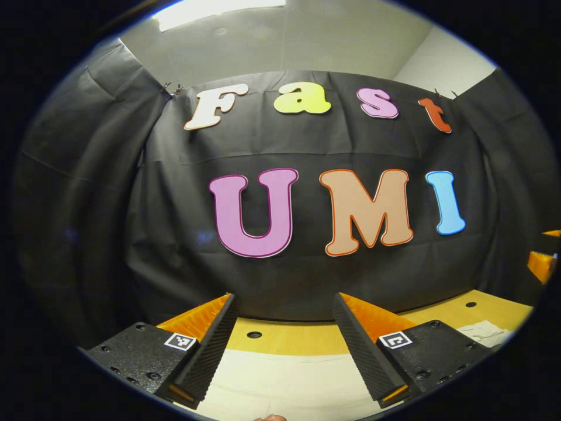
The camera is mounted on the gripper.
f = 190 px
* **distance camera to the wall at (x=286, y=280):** 66.3 cm
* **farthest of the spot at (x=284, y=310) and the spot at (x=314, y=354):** The spot at (x=284, y=310)
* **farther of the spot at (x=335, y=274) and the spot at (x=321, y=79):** The spot at (x=321, y=79)
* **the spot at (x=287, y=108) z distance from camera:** 72.7 cm
